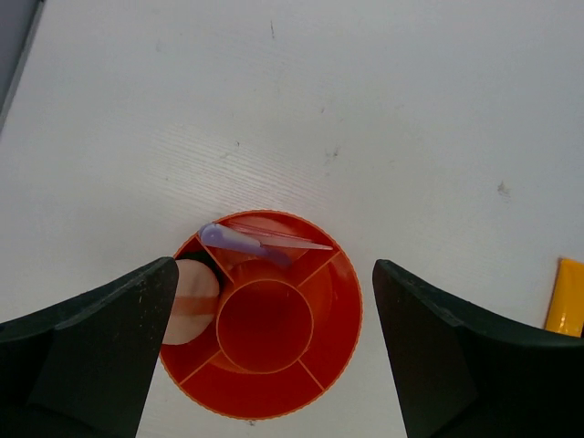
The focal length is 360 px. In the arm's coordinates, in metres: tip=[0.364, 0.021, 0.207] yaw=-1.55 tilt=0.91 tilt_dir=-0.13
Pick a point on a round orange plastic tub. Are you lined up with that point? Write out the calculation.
Round orange plastic tub: at (278, 342)
Where the gripper would land if it went straight down: (251, 249)
Error right in the image ~ 0.017 m
Error up in the image ~ -0.061 m
Image right, in the arm's axes = (cos(yaw), sin(yaw)) = (cos(-1.55), sin(-1.55)) = (0.021, -1.000)
Image up, in the arm's axes = (-sin(yaw), cos(yaw)) = (1.000, 0.021)
Move = error right * image right + error up * image up = 0.017 * (0.021, -1.000) + (-0.061) * (1.000, 0.021) = (-0.061, -0.018) m
Target = tip + move = (0.364, 0.021) + (-0.061, -0.018) = (0.303, 0.003) m
Distance to move = sqrt((-0.061)**2 + (-0.018)**2) = 0.064 m
Lined up (within 0.02 m)? 0.064 >= 0.02, so no
